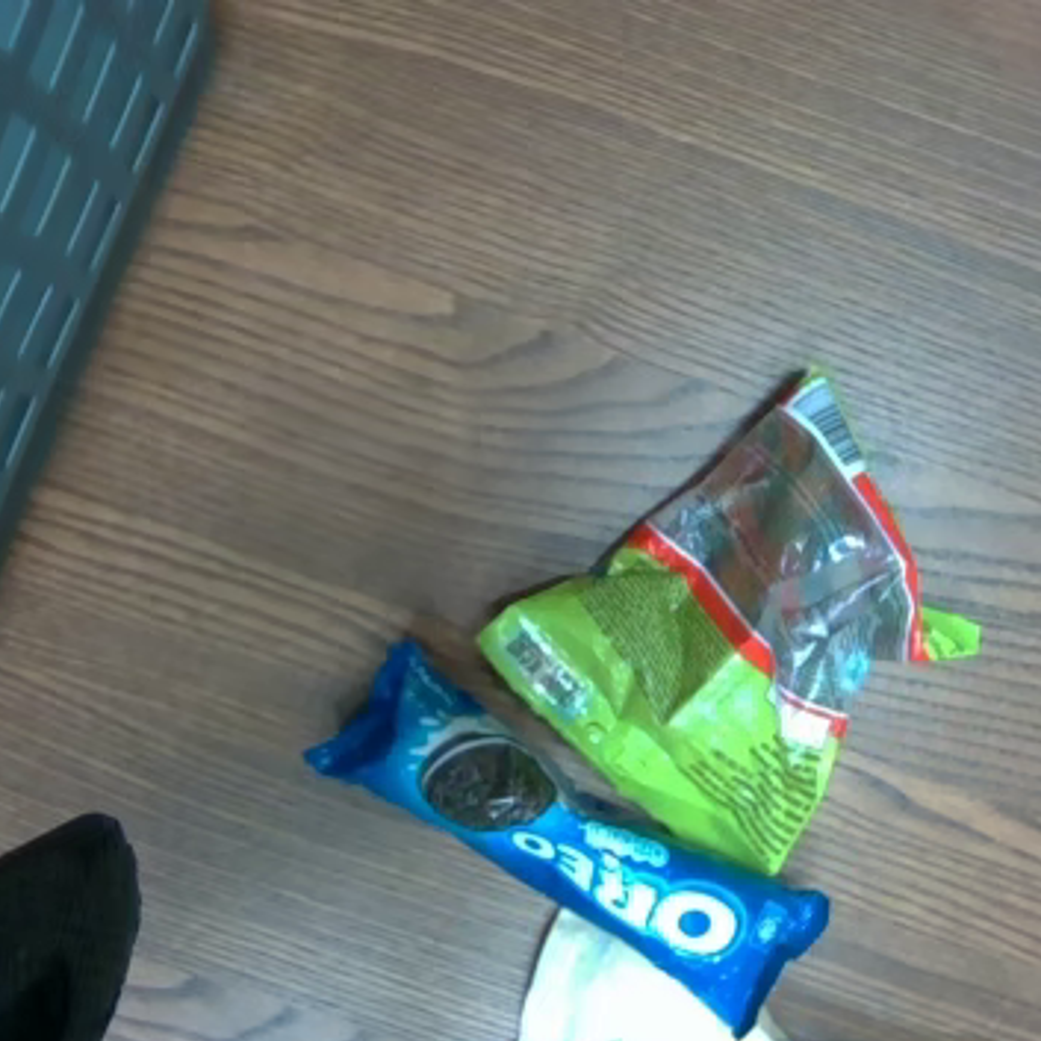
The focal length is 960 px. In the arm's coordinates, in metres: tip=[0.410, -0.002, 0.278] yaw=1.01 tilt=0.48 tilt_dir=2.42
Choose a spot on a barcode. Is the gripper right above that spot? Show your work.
Barcode: pixel (815, 408)
Going straight down, the gripper lands at: (566, 640)
Error right in the image ≈ 0.091 m
Error up in the image ≈ 0.086 m
Image right, in the arm's axes = (cos(yaw), sin(yaw)) = (cos(1.01), sin(1.01)) = (0.532, 0.847)
Image up, in the arm's axes = (-sin(yaw), cos(yaw)) = (-0.847, 0.532)
Move = error right · image right + error up · image up = 0.091 · (0.532, 0.847) + 0.086 · (-0.847, 0.532) = (-0.024, 0.123) m
Target = tip + move = (0.410, -0.002) + (-0.024, 0.123) = (0.386, 0.121) m
Distance to move = √((-0.024)² + 0.123²) = 0.125 m
Lined up (within 0.02 m)? 0.125 ≥ 0.02, so no
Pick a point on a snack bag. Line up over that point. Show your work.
Snack bag: pixel (691, 653)
Going straight down, the gripper lands at: (566, 640)
Error right in the image ≈ 0.045 m
Error up in the image ≈ -0.004 m
Image right, in the arm's axes = (cos(yaw), sin(yaw)) = (cos(1.01), sin(1.01)) = (0.532, 0.847)
Image up, in the arm's axes = (-sin(yaw), cos(yaw)) = (-0.847, 0.532)
Move = error right · image right + error up · image up = 0.045 · (0.532, 0.847) + (-0.004) · (-0.847, 0.532) = (0.027, 0.036) m
Target = tip + move = (0.410, -0.002) + (0.027, 0.036) = (0.437, 0.034) m
Distance to move = √(0.027² + 0.036²) = 0.045 m
Lined up before the move (within 0.02 m)? 0.045 ≥ 0.02, so no
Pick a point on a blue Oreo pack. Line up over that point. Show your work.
Blue Oreo pack: pixel (718, 924)
Going straight down, the gripper lands at: (566, 640)
Error right in the image ≈ 0.054 m
Error up in the image ≈ -0.101 m
Image right, in the arm's axes = (cos(yaw), sin(yaw)) = (cos(1.01), sin(1.01)) = (0.532, 0.847)
Image up, in the arm's axes = (-sin(yaw), cos(yaw)) = (-0.847, 0.532)
Move = error right · image right + error up · image up = 0.054 · (0.532, 0.847) + (-0.101) · (-0.847, 0.532) = (0.114, -0.008) m
Target = tip + move = (0.410, -0.002) + (0.114, -0.008) = (0.524, -0.010) m
Distance to move = √(0.114² + (-0.008)²) = 0.114 m
Lined up before the move (within 0.02 m)? 0.114 ≥ 0.02, so no
